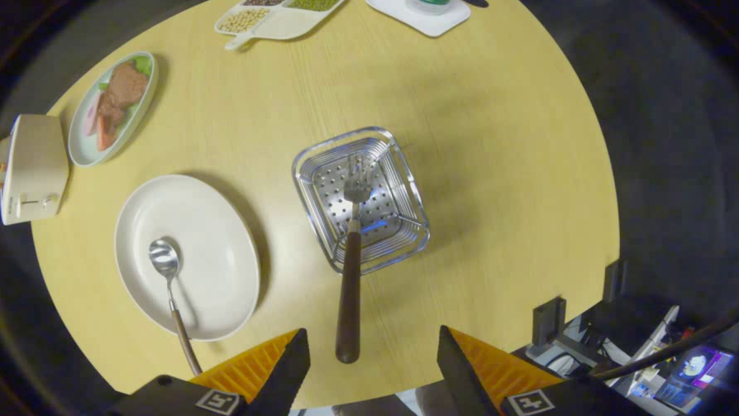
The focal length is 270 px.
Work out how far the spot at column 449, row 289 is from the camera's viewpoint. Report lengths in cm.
about 28.8 cm
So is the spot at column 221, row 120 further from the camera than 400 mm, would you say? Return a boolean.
false
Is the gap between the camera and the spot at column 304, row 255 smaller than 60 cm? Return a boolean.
true
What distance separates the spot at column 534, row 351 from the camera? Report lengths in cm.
about 112.8 cm
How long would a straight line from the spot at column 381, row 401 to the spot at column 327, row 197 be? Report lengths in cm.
about 49.9 cm
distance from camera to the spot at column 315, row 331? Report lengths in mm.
about 277 mm
